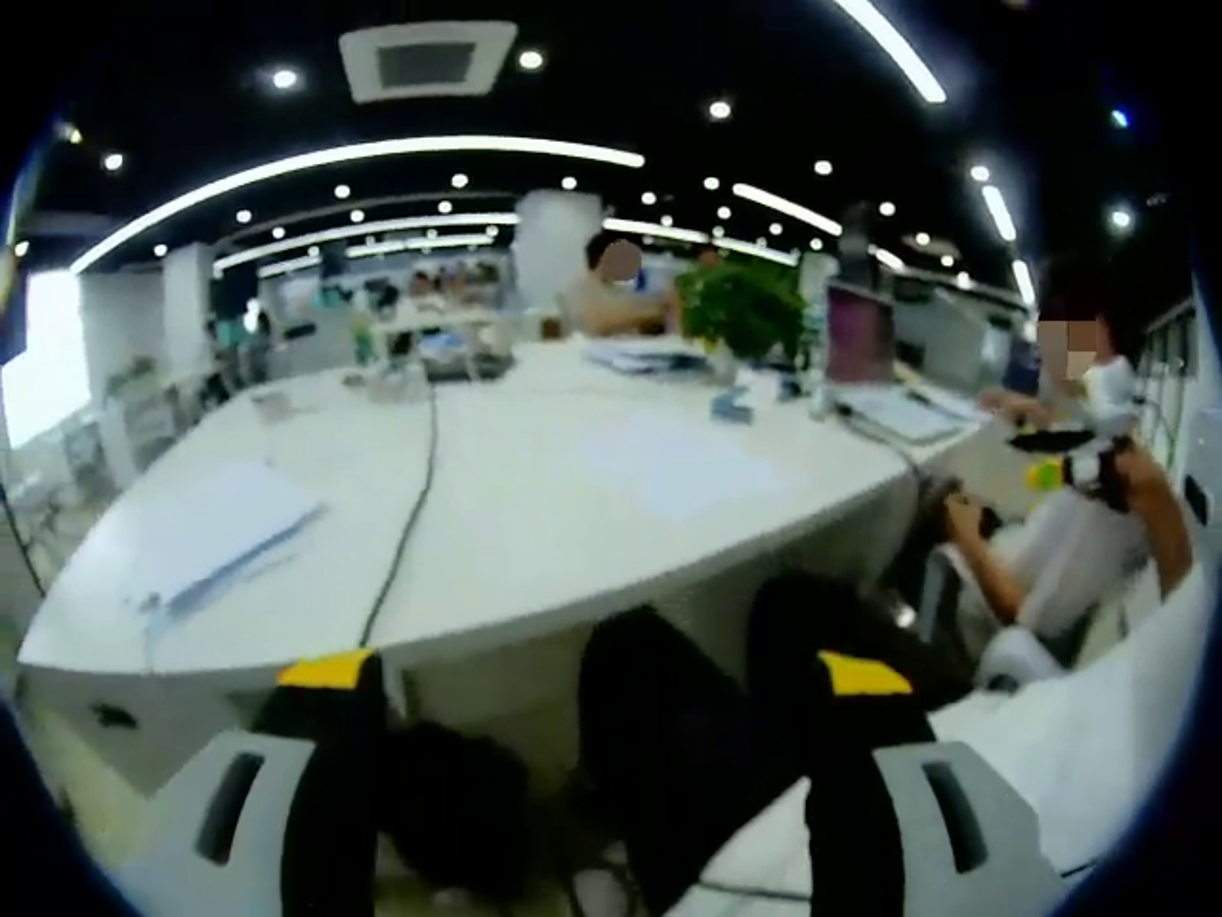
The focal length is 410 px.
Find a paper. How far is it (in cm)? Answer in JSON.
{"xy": [684, 469], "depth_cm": 46.1}
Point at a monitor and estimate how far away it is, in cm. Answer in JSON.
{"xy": [860, 314], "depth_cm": 77.1}
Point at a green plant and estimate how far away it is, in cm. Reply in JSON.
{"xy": [745, 304], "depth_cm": 76.2}
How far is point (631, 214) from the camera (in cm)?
504.0
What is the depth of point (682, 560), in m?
0.306
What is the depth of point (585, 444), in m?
0.518
